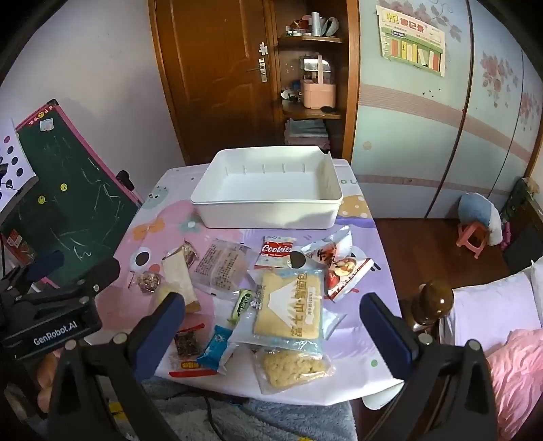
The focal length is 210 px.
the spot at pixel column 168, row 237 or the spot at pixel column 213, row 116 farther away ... The spot at pixel column 213, row 116
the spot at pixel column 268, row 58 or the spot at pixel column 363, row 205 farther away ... The spot at pixel column 268, row 58
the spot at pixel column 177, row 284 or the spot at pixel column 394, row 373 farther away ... The spot at pixel column 177, row 284
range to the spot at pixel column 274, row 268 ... 0.373 metres
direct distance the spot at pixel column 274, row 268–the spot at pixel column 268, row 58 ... 1.468 metres
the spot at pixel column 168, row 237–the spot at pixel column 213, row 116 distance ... 1.376 metres
